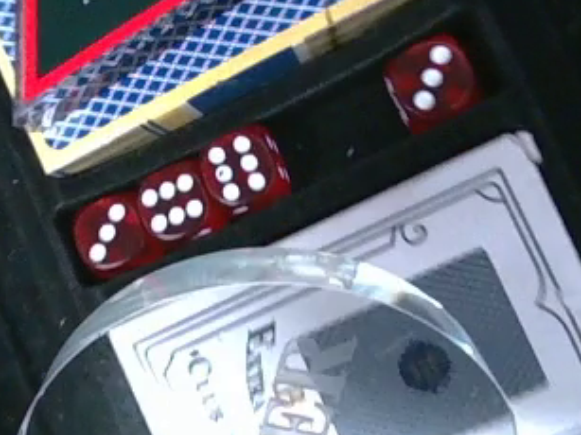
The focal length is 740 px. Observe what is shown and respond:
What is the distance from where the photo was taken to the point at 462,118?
149mm

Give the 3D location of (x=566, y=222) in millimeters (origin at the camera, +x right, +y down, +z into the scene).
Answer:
(53, 1, 143)

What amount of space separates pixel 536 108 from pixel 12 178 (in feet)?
0.387

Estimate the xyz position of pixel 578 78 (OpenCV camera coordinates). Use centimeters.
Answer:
(6.1, -2.9, 15.9)

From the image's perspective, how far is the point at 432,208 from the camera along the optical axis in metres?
0.142

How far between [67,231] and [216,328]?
8.3 cm

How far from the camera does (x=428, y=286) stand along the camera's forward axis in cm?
13.9

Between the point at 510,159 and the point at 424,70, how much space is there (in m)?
0.026

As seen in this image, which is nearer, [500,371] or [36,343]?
[500,371]

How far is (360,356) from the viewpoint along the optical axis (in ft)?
0.292

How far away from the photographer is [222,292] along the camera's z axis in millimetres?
88

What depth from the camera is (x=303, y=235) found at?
0.144 m

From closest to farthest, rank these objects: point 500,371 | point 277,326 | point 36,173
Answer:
point 277,326, point 500,371, point 36,173

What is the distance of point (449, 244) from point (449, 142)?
0.072 ft

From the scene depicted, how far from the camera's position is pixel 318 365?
0.089 metres

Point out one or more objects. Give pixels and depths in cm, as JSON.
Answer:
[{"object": "silver-backed card deck", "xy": [517, 335], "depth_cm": 13.9}, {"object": "blue-backed deck", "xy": [226, 34], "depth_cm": 15.0}]

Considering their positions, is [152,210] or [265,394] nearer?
[265,394]

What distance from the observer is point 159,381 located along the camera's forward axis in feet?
0.292
